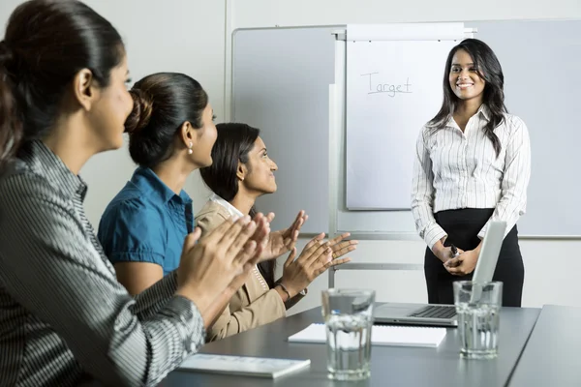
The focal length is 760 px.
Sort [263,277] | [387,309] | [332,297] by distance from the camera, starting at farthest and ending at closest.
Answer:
[263,277]
[387,309]
[332,297]

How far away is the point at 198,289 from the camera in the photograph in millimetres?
1144

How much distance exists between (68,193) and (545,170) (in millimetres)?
3133

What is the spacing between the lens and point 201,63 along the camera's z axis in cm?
429

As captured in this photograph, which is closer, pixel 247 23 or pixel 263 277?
pixel 263 277

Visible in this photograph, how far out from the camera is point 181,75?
2.11m

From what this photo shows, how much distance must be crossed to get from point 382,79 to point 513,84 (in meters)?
0.70

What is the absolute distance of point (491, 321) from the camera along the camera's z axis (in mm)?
1318

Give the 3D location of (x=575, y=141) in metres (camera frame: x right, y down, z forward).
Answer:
(1.44, -0.26, 3.82)

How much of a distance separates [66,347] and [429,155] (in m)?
2.28

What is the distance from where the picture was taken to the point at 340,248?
2.29 m

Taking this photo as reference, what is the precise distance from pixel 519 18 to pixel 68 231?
3.38m

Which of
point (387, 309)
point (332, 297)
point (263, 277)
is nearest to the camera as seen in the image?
point (332, 297)

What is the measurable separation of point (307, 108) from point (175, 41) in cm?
89

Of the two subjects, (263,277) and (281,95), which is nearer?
(263,277)

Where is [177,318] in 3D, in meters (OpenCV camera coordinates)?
(-0.17, 0.18, 1.11)

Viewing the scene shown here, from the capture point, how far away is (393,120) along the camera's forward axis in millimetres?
3795

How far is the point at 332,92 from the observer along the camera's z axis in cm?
369

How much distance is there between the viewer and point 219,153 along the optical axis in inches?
104

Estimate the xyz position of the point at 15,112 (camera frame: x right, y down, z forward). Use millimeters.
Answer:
(-418, -123, 1151)

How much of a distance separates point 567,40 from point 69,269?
3412 millimetres

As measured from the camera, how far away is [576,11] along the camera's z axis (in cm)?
388

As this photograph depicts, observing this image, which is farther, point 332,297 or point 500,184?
point 500,184
